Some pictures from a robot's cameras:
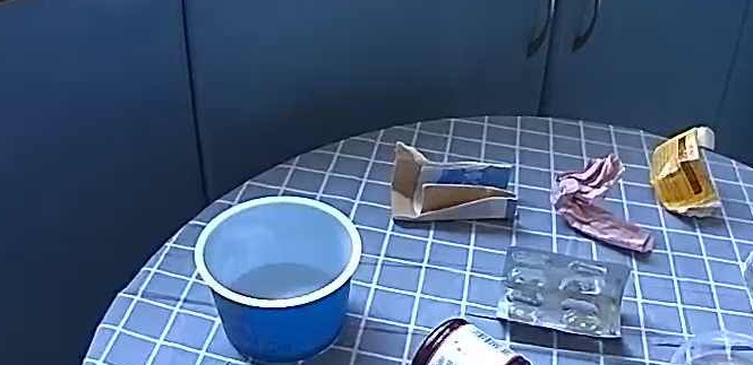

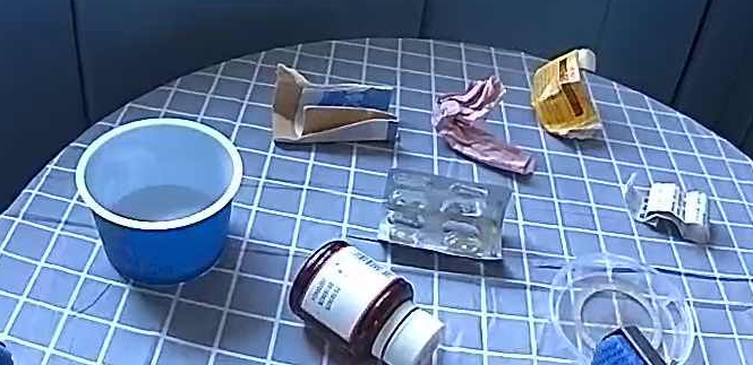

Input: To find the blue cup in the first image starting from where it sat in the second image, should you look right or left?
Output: Right.
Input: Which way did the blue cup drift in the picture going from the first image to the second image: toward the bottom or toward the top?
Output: Toward the top.
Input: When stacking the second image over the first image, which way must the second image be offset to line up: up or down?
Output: Down.
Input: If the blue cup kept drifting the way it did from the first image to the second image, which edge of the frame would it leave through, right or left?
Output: Left.
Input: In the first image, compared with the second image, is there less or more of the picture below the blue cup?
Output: Less.
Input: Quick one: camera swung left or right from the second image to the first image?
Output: Left.
